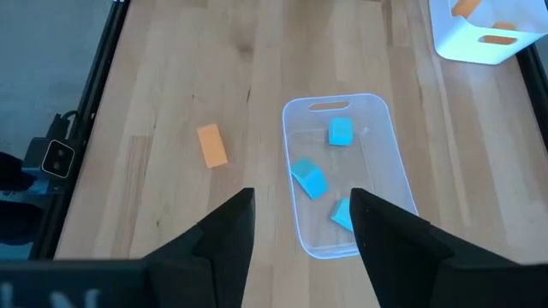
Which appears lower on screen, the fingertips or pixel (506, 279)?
Pixel (506, 279)
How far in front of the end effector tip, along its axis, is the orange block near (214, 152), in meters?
Approximately 0.282 m
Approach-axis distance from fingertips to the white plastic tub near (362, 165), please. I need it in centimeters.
Approximately 29.0 cm
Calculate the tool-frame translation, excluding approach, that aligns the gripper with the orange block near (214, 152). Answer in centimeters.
Left by 9.6 cm, down by 8.8 cm
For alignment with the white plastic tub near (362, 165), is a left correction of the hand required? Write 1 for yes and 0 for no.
0
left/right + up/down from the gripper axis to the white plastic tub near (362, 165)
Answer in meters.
Right by 0.126 m, down by 0.112 m
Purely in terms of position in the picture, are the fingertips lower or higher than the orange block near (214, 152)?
Lower
